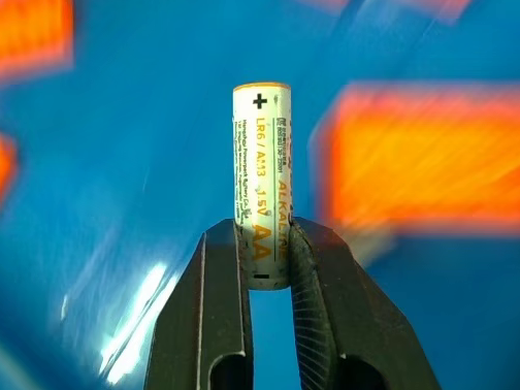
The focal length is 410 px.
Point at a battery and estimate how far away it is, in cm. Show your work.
Location: (262, 104)
Opposite edges: (262, 82), (264, 289)
Apparent size = sqrt((264 - 262)**2 + (289 - 82)**2) = 207 px
Real size ~ 4.6 cm
Depth = focal length * real size / apparent size = 410 * 4.6 / 207 = 9.1 cm
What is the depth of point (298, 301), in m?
0.082
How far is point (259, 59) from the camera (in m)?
0.155
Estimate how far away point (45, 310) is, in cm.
15.4
